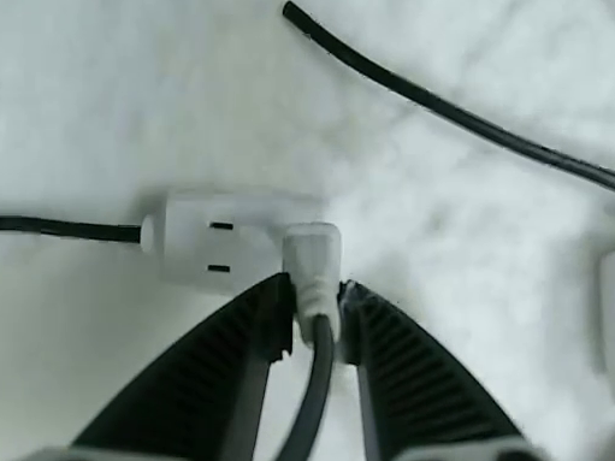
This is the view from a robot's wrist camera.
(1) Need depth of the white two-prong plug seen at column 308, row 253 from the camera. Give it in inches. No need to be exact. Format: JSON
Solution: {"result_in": 5}
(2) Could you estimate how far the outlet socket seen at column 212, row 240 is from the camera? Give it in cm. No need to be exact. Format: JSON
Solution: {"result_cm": 17}
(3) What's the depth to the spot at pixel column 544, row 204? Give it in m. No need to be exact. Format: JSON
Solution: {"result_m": 0.17}
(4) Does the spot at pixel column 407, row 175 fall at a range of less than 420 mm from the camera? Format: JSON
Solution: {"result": true}
